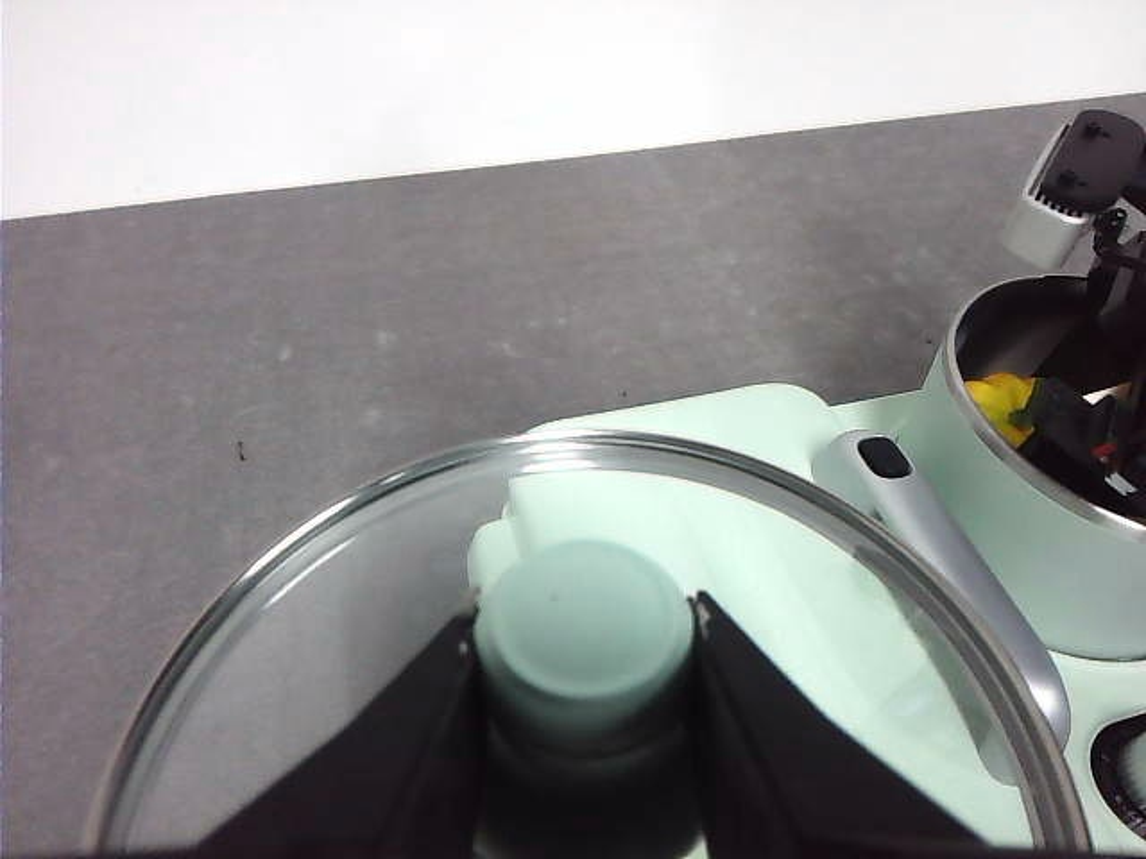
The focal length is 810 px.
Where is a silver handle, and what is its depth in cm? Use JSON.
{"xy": [862, 466], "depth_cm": 33.0}
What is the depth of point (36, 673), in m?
0.381
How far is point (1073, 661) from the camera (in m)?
0.354
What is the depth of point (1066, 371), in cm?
38.9
